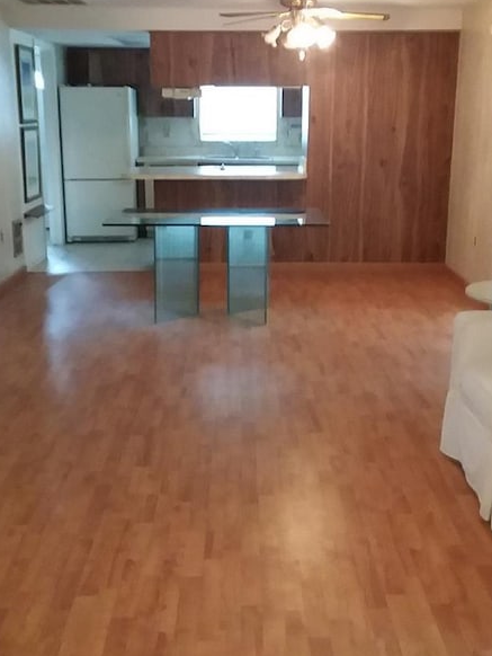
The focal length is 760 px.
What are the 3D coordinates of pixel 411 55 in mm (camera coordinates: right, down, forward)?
(1476, -2425, 6695)

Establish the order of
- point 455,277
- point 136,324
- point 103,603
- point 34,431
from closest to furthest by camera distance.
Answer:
point 103,603
point 34,431
point 136,324
point 455,277

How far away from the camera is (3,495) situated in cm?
309

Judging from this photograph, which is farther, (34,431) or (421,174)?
(421,174)

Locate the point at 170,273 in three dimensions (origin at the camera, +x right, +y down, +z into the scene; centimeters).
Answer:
(-55, -40, 550)

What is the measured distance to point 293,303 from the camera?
607 cm

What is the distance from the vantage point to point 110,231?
8.75 metres

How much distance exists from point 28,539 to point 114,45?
699cm

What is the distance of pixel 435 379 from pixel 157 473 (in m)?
1.89

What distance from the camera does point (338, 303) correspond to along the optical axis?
239 inches

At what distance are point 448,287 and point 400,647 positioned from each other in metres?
4.67

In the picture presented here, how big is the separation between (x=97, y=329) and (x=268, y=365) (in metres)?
1.41

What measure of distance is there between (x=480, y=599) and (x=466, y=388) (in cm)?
93

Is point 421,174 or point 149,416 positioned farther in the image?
point 421,174

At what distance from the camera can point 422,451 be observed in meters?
3.48

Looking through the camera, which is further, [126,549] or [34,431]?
[34,431]

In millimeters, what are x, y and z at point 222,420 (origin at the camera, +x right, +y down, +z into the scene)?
(-119, 464, 3814)

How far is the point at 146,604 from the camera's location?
7.95 ft

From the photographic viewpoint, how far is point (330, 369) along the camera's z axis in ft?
14.9

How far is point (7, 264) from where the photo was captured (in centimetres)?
651

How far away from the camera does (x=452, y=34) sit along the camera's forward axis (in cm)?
664

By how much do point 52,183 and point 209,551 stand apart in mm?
6648

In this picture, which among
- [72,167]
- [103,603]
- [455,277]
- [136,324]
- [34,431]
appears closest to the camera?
[103,603]
